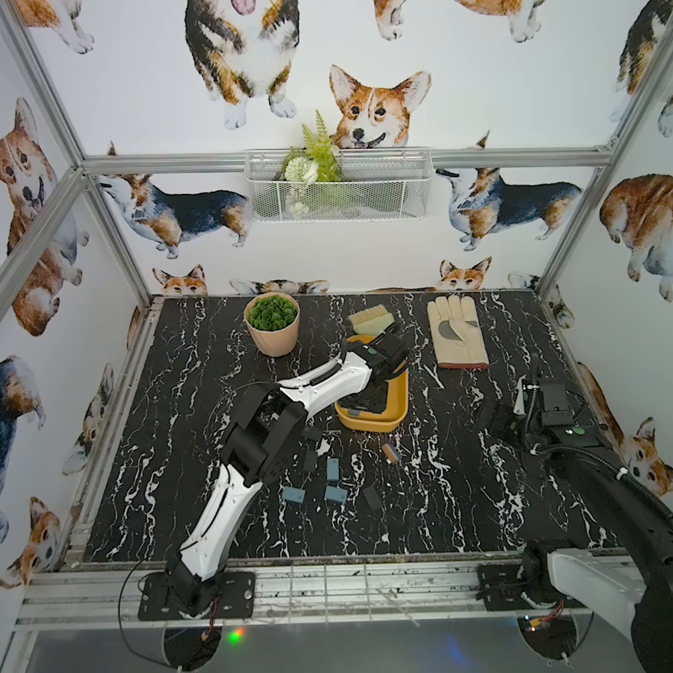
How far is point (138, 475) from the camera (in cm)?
89.9
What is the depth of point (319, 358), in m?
1.094
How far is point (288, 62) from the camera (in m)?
0.814
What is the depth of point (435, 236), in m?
1.137
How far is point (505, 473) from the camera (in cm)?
89.9
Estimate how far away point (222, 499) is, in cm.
60.9
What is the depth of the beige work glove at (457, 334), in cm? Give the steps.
True span: about 12.9 cm
Edges: (434, 338), (480, 329)
Span in the image = sqrt((480 - 434)^2 + (338 - 329)^2) = 47 px
Focal length: about 420 px
Depth = focal length * true span / span in the image = 420 * 12.9 / 47 = 115.3 cm
